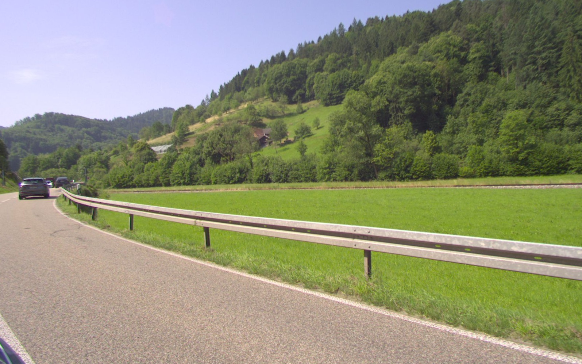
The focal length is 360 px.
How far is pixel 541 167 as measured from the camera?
240 feet

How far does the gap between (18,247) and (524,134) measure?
283ft

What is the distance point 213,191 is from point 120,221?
129ft

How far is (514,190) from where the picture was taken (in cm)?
4176

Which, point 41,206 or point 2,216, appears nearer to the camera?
point 2,216

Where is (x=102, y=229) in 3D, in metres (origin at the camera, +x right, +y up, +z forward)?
(-6.05, -1.47, 11.79)

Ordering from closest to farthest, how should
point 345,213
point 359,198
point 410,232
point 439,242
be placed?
1. point 439,242
2. point 410,232
3. point 345,213
4. point 359,198

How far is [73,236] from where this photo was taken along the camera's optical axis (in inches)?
400

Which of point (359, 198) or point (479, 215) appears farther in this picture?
point (359, 198)

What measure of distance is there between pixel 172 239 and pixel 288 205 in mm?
20111

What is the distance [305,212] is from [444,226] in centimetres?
1446

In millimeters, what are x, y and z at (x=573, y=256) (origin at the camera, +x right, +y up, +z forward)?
(11815, -3031, 15278)

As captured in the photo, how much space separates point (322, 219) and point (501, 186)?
32.6m

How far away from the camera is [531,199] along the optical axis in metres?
32.1

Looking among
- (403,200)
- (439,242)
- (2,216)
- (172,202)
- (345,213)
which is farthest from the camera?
(172,202)

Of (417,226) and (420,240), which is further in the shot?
(417,226)

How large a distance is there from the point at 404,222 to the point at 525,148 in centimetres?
6716

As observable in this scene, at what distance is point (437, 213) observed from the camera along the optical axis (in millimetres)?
28002

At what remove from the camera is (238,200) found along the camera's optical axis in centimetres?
5124

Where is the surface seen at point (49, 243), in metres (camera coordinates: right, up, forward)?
(-5.91, -1.45, 9.00)

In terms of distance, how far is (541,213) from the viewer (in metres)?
24.9

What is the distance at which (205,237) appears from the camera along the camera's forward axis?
24355 mm

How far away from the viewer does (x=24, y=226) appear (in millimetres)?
12585
